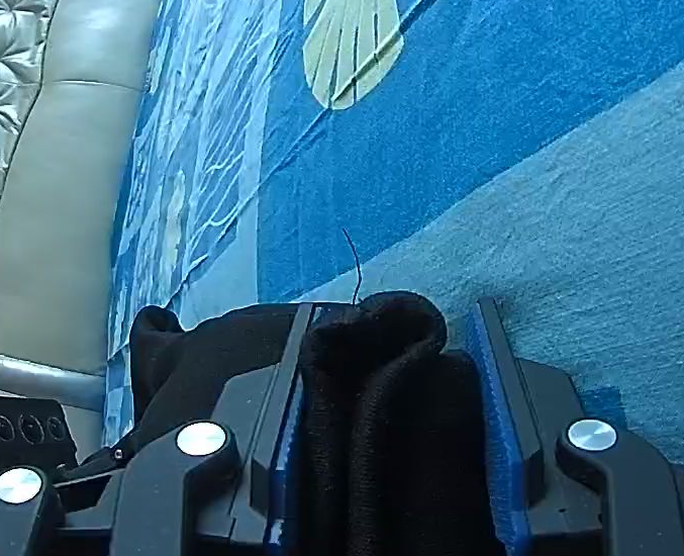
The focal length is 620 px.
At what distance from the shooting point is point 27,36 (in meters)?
1.229

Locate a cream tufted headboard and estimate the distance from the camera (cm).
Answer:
[19,115], 118.2 cm

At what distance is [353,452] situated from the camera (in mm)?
98

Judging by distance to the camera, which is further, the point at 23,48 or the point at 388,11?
the point at 23,48

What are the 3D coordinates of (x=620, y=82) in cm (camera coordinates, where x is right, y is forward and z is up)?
(4.5, 8.9, 3.0)

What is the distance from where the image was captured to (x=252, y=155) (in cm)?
30.2

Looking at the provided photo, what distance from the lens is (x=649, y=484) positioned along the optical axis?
66 mm

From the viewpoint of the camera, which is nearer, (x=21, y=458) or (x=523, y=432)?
(x=523, y=432)

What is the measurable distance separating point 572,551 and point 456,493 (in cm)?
3.1

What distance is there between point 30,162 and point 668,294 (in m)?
1.299

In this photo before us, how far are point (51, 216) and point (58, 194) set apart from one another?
48 mm

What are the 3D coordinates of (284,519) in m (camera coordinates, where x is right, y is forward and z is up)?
(-0.008, 0.077, -0.032)

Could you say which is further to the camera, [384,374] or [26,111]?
[26,111]

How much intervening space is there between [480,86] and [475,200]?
1.01 inches

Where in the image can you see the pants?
(383, 449)

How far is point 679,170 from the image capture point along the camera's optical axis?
0.077 meters

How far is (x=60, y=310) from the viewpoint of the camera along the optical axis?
1094 mm

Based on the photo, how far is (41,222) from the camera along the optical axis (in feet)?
3.697

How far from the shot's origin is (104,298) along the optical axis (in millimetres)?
1127
